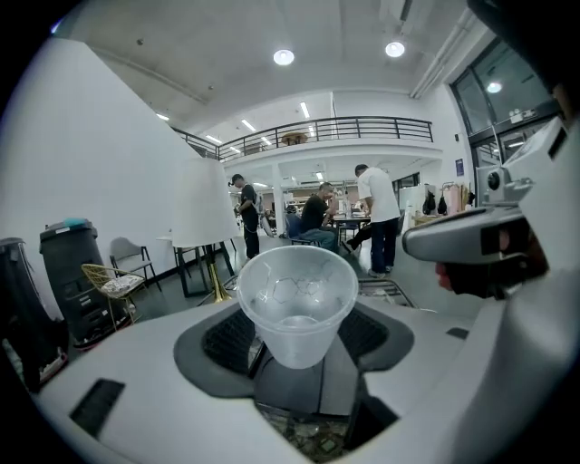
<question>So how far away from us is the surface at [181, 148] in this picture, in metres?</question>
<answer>Somewhere near 1.911 m.</answer>
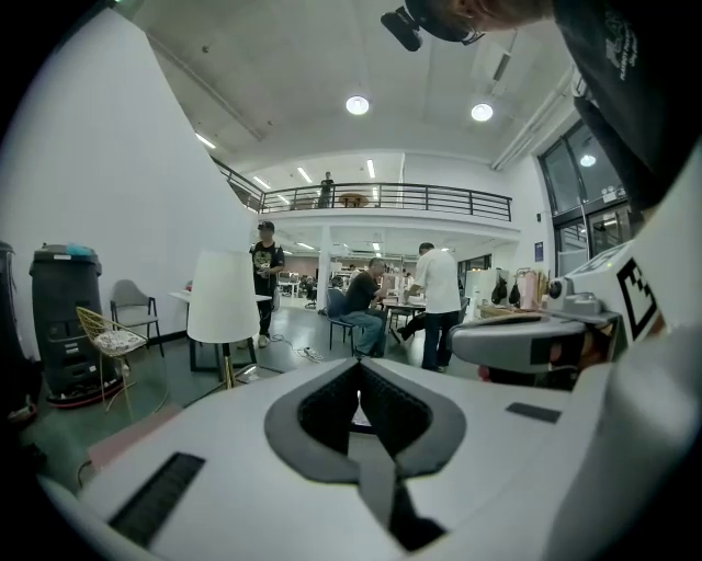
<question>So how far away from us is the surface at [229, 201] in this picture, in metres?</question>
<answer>Somewhere near 2.281 m.</answer>
